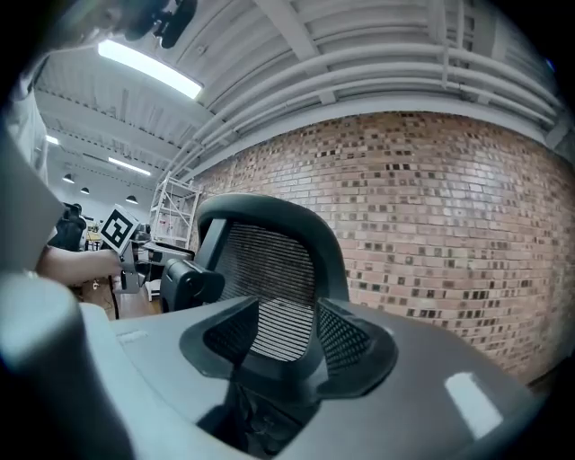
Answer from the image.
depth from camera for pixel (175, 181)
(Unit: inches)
about 67.1in
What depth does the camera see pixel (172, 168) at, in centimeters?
about 259.9cm
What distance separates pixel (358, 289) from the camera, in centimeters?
about 73.5cm
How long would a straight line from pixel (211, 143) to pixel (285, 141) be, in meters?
about 1.309m
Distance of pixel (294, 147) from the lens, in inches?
about 47.2in
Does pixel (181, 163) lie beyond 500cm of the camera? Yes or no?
no
